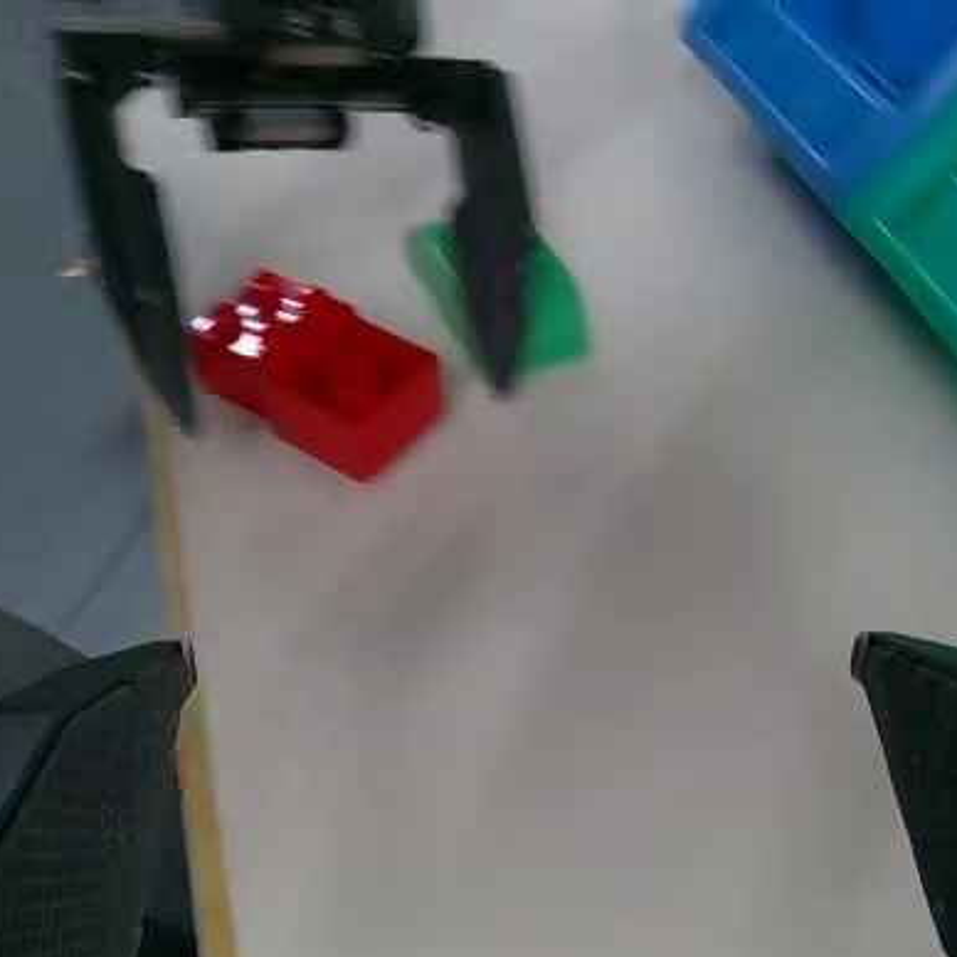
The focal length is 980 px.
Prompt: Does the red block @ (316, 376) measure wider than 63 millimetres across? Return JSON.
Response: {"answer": false}

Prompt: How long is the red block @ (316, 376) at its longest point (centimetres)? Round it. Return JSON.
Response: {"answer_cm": 6}

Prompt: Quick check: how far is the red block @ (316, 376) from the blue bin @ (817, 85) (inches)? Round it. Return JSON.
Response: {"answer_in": 6}

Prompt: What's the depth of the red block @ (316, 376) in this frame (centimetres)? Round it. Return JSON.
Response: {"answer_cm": 23}

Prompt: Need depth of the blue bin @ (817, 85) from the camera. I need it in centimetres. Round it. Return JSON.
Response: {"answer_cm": 26}

